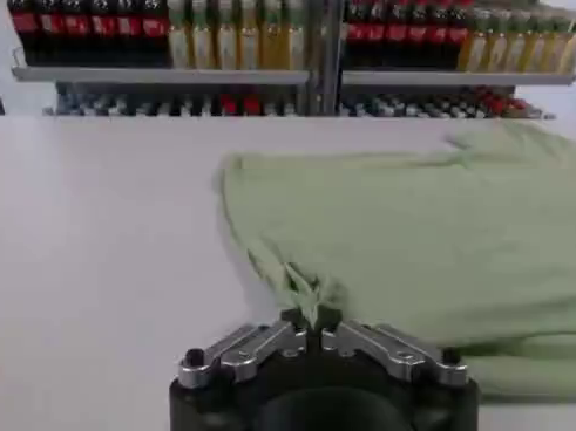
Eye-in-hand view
(1) Quick one: depth of the spot at pixel column 129, row 252?
A. 307 mm
B. 1334 mm
C. 640 mm
D. 147 mm
Solution: A.
(2) Not the pixel distance, the real one: how far is the spot at pixel column 548, row 245 from the spot at pixel column 187, row 348?
A. 513 mm
B. 304 mm
C. 180 mm
D. 107 mm
Solution: B.
(3) Taking depth into account, what's the distance between the spot at pixel column 129, row 252 and the spot at pixel column 568, row 59?
A. 639 mm
B. 1658 mm
C. 1029 mm
Solution: B.
(4) What's the camera's distance to the spot at pixel column 548, row 245?
A. 608 mm
B. 328 mm
Solution: B.
(5) the depth at the spot at pixel column 568, row 59?
A. 406 mm
B. 220 mm
C. 747 mm
D. 1375 mm
Solution: D.
(6) farther from camera: the spot at pixel column 187, row 348 than the spot at pixel column 415, row 200?
A. Yes
B. No
Solution: B.
(7) Which one is closer up, the spot at pixel column 353, row 255 or the spot at pixel column 415, row 104?
A. the spot at pixel column 353, row 255
B. the spot at pixel column 415, row 104
Solution: A.
(8) If you measured straight from the spot at pixel column 353, row 255 to the spot at pixel column 415, row 104 with a ruler, what would you get?
A. 2129 mm
B. 1398 mm
C. 3243 mm
D. 4938 mm
Solution: B.
